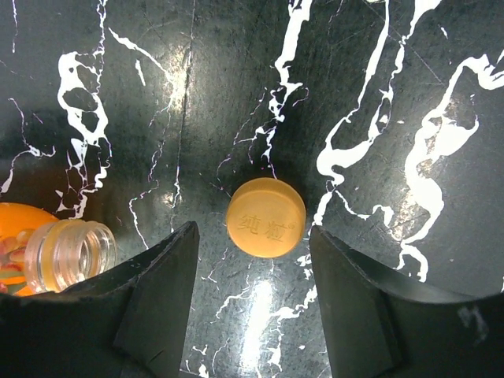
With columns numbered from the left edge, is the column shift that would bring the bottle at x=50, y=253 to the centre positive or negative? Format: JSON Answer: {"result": "positive"}
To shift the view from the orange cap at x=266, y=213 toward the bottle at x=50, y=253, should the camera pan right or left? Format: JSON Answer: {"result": "left"}
